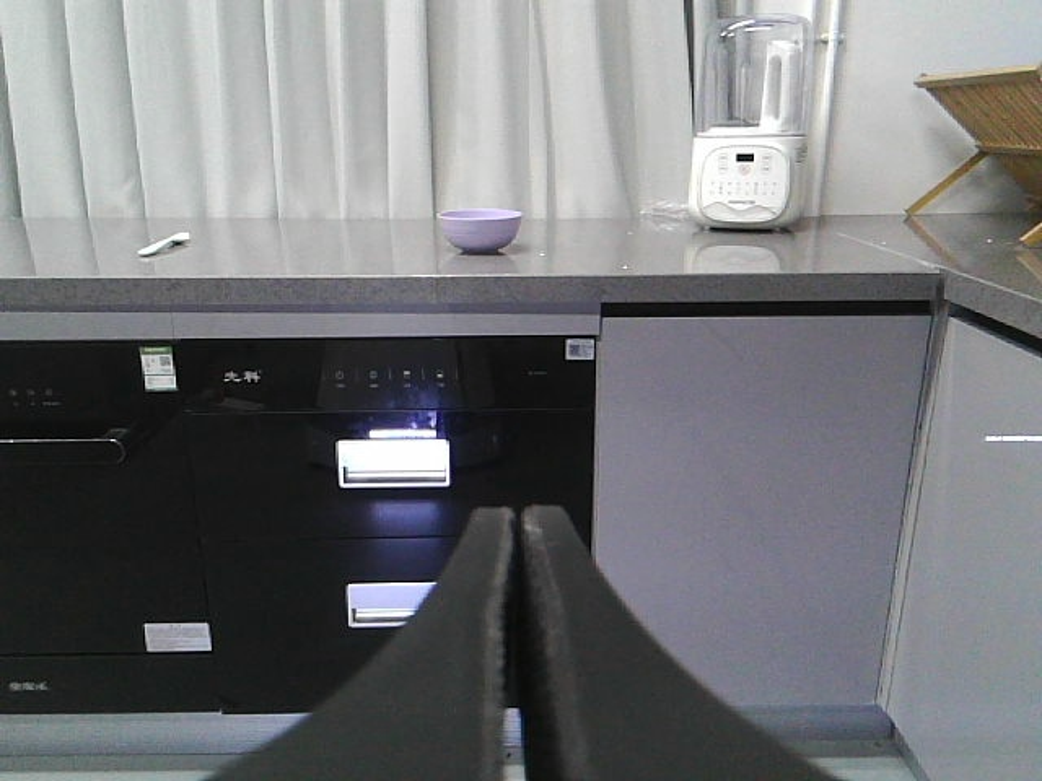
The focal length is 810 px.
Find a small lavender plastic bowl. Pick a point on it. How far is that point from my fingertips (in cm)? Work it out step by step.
Where the fingertips would meet: at (521, 567), depth ≈ 12.0 cm
Small lavender plastic bowl: at (481, 228), depth ≈ 121.1 cm
Forward = object depth - fingertip depth = 121.1 - 12.0 = 109.1 cm
Right of the fingertips ≈ -6.0 cm
Down from the fingertips ≈ -23.5 cm
Straight-line distance = √(forward² + right² + down²) = √(109.1² + (-6.0)² + (-23.5)²) = 111.8 cm
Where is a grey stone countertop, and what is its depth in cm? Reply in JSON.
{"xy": [733, 269], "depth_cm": 111.9}
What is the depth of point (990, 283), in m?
1.000
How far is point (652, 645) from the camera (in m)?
0.082
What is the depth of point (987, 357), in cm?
100.6
